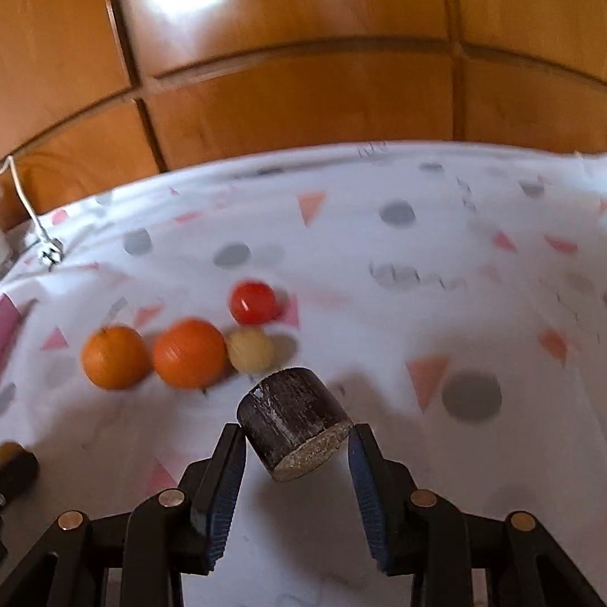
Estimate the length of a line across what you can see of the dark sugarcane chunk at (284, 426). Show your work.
Physical size ~ 3.1 cm
Edge pixels: (253, 447), (332, 395)
Apparent size = sqrt((332 - 253)**2 + (447 - 395)**2) = 95 px
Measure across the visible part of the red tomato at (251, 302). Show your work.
Physical size ~ 2.8 cm
Edge pixels: (229, 309), (276, 296)
Apparent size = sqrt((276 - 229)**2 + (309 - 296)**2) = 49 px
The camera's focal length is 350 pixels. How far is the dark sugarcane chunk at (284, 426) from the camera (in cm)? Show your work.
Distance = focal length * physical size / apparent size = 350 * 3.1 / 95 = 11.4 cm
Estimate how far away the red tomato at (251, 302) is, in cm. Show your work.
Distance = focal length * physical size / apparent size = 350 * 2.8 / 49 = 20.0 cm
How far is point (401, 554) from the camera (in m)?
0.062
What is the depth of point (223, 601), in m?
0.101
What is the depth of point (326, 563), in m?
0.109
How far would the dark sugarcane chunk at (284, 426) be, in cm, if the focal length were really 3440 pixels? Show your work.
Distance = focal length * physical size / apparent size = 3440 * 3.1 / 95 = 112.3 cm
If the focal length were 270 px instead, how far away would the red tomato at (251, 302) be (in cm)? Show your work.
Distance = focal length * physical size / apparent size = 270 * 2.8 / 49 = 15.4 cm
